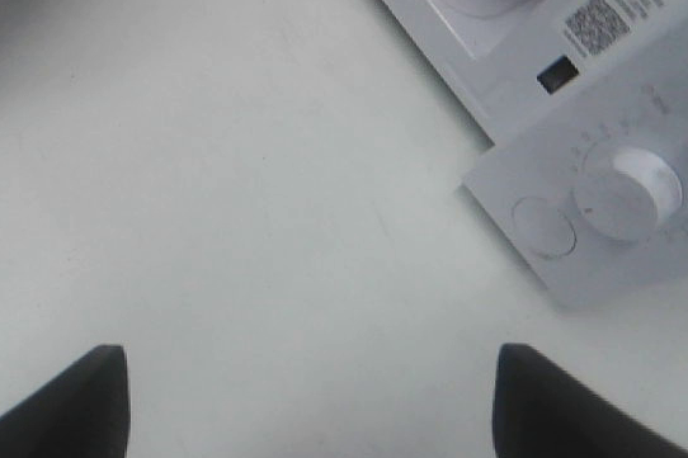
### So how far away from us is the round button at (546, 230) in this picture? Don't use digits.
Three hundred twenty-two millimetres

### Which side of the fingers is the round button at (546, 230) on, and how far over? Don't use digits.
Right one hundred twenty-two millimetres

